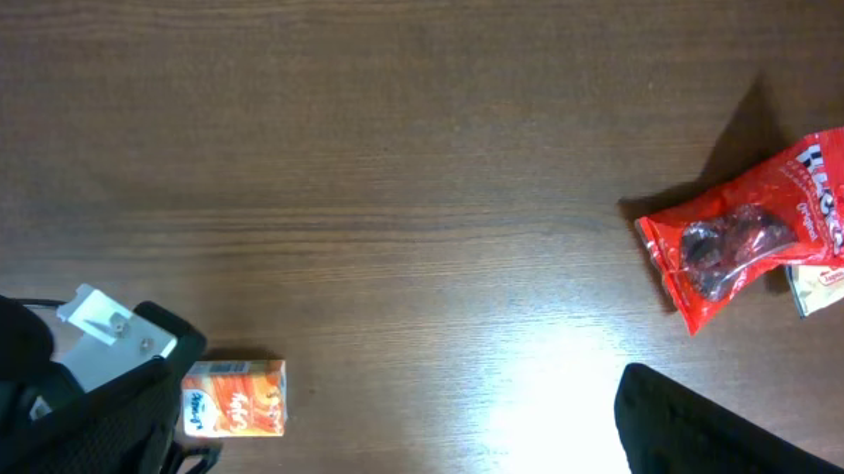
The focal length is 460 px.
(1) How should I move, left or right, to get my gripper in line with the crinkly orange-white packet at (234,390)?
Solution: Left
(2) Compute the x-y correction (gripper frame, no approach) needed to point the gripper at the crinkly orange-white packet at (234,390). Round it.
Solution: Left by 12 centimeters, then down by 19 centimeters
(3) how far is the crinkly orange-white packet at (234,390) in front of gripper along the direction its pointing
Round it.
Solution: 18 centimeters
